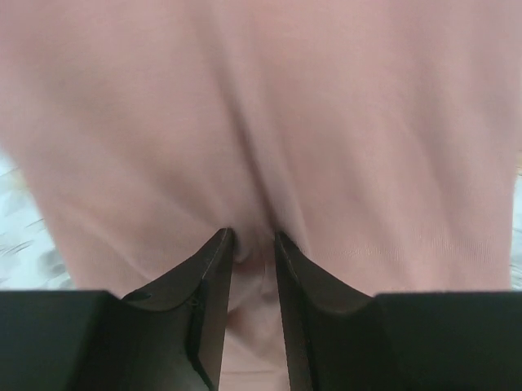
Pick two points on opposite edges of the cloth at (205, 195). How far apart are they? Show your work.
Real span ≈ 21.1 cm
Endpoints: (35, 195), (511, 195)
Span in pixels = 511 - 35 = 476 px
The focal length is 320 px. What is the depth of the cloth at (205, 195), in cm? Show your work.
Depth = focal length · real span / span in pixels = 320 · 21.1 / 476 = 14.2 cm
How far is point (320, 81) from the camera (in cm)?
12.4
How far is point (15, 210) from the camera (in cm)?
14.4
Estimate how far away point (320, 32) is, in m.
0.116
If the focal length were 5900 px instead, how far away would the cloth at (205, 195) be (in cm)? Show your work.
Depth = focal length · real span / span in pixels = 5900 · 21.1 / 476 = 261.5 cm
